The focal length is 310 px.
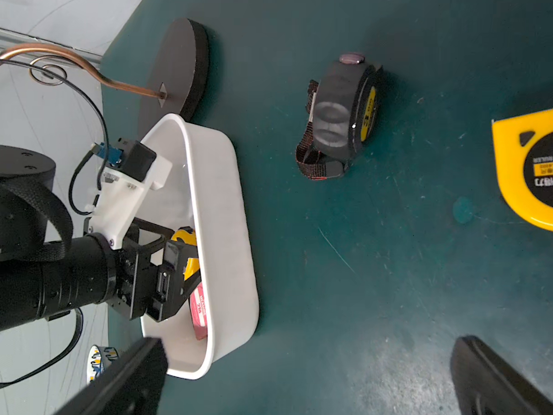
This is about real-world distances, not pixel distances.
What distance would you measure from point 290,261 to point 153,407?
0.667ft

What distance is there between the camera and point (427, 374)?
20.3 cm

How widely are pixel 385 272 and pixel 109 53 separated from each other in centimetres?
77.2

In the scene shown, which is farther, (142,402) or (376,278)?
(376,278)

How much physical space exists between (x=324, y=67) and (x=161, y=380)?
24.1cm

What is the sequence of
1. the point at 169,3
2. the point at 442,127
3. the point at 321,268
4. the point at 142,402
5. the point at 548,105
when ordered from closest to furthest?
the point at 142,402 → the point at 548,105 → the point at 442,127 → the point at 321,268 → the point at 169,3

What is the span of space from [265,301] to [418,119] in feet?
0.707

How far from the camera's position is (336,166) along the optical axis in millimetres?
239

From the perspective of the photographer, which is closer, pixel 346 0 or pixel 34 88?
pixel 346 0

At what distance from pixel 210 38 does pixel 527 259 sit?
1.313 feet

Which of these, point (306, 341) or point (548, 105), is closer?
point (548, 105)

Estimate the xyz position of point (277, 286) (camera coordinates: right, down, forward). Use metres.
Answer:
(0.003, 0.071, 0.308)

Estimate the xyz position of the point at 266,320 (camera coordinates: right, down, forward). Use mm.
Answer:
(-8, 106, 320)

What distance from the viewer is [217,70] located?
15.06 inches

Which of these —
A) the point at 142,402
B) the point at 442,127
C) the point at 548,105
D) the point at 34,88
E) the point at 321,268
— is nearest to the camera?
the point at 142,402

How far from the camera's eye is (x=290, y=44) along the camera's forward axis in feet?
0.952

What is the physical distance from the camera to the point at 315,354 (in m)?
0.274

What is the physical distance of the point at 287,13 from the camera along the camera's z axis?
0.292m

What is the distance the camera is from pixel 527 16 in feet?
0.509

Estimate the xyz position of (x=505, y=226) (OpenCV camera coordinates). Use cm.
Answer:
(13.1, 1.0, 16.8)

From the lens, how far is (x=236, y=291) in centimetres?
30.6

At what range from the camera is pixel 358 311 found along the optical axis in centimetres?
24.0

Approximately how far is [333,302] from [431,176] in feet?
0.405
